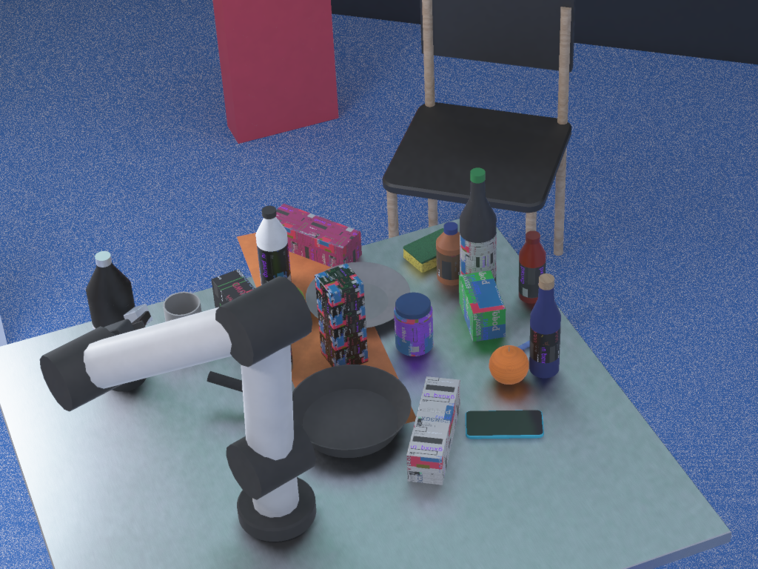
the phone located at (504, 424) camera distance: 3.2 metres
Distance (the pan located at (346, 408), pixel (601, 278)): 1.7 metres
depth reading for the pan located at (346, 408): 3.3 metres
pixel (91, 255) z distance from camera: 5.0 metres
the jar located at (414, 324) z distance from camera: 3.4 metres
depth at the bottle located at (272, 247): 3.5 metres
